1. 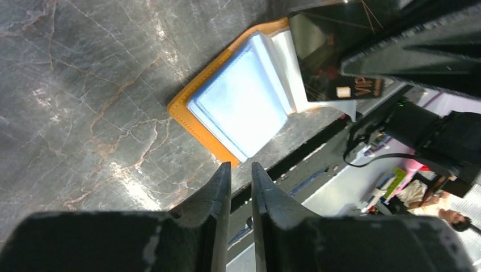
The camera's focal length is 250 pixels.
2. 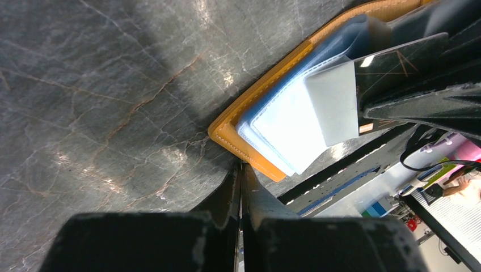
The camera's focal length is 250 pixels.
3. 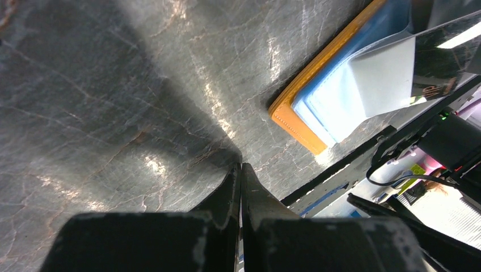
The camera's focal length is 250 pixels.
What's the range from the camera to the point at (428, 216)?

Around 3411 mm

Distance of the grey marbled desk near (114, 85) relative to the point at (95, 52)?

Around 11 mm

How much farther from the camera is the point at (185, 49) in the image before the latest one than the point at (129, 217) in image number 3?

46 mm

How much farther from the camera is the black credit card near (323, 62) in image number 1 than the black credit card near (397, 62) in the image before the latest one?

51 mm

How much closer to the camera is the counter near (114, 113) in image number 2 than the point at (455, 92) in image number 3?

253 mm

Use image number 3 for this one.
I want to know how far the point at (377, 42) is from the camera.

Around 115 mm

